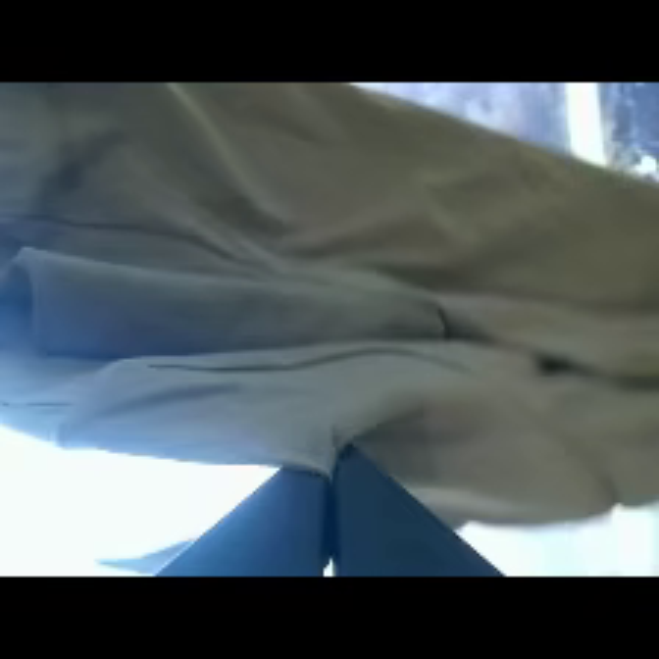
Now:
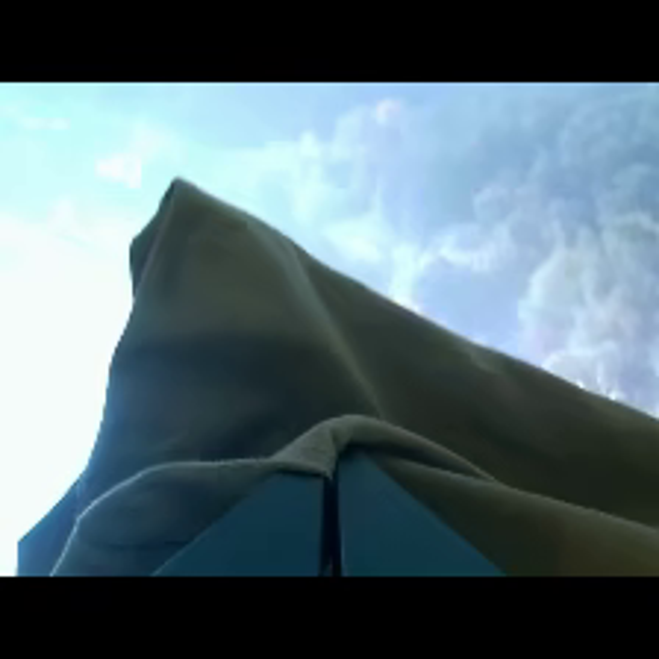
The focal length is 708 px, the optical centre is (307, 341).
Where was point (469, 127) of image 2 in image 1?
out of view
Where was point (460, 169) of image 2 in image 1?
out of view
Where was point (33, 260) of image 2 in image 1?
out of view
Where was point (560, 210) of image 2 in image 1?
out of view
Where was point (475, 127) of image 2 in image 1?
out of view
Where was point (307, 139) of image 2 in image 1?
out of view
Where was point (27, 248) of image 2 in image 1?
out of view
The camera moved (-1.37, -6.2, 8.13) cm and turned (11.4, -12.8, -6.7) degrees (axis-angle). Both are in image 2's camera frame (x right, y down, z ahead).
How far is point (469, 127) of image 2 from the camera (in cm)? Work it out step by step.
Match in image 1: out of view, so can't triangulate
Depth by eye: about 38.3 cm
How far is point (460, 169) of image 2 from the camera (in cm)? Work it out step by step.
Match in image 1: out of view, so can't triangulate
Depth by eye: about 37.3 cm
